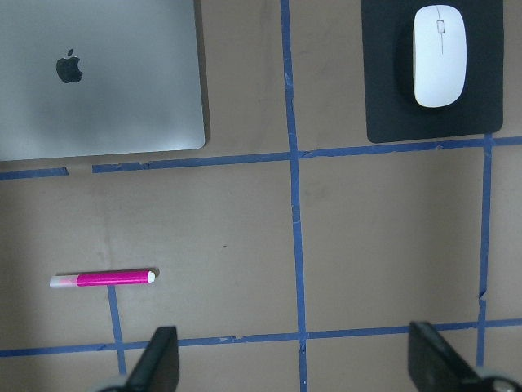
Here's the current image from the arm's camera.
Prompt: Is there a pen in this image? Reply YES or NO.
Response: YES

